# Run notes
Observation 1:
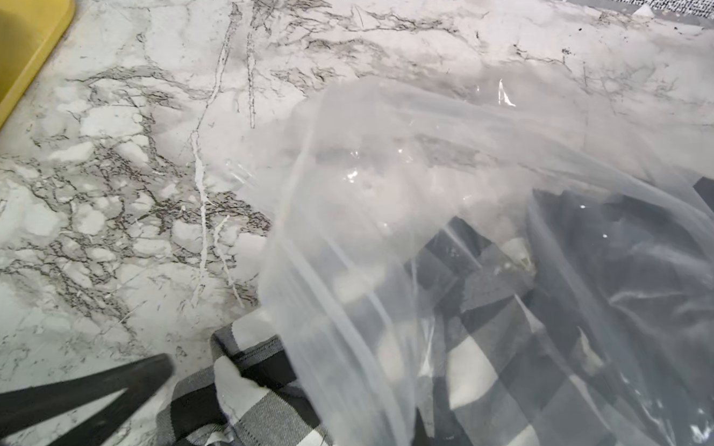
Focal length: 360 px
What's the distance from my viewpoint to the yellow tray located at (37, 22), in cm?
Looks like 43.0 centimeters.

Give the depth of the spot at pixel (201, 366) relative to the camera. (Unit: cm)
Around 30.2 centimeters.

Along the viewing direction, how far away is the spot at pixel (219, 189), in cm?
Roughly 35.1 centimeters.

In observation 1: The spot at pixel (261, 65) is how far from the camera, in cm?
39.5 centimeters or so.

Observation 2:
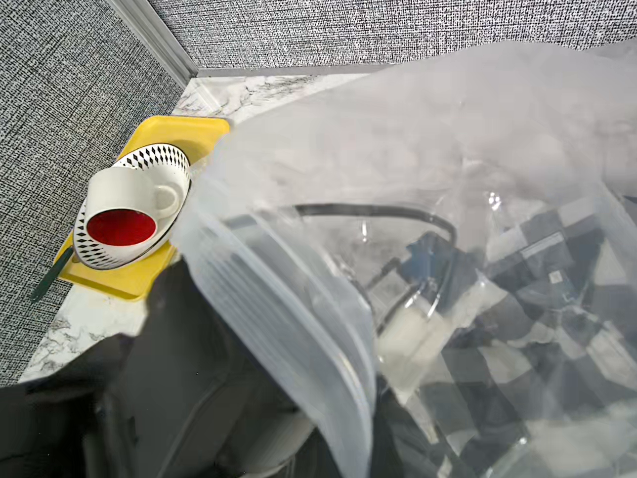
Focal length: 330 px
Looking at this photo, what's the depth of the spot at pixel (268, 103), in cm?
I'd estimate 61.9 centimeters.

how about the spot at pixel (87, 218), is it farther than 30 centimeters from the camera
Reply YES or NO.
YES

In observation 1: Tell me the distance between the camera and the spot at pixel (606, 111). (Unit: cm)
I'd say 34.1 centimeters.

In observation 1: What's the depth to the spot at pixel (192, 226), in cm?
Maybe 34.2 centimeters.

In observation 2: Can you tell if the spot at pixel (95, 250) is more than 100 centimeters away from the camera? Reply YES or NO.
NO

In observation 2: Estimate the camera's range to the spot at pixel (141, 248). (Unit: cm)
Depth: 52.4 centimeters.

